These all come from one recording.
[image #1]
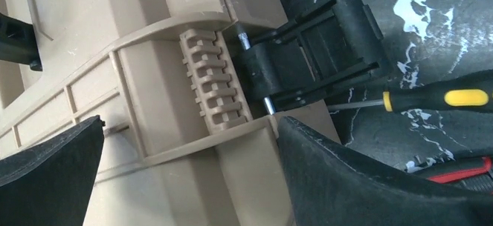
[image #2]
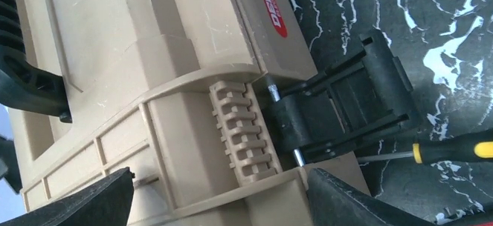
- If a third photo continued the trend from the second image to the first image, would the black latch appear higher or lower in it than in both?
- Higher
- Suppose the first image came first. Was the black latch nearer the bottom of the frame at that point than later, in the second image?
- No
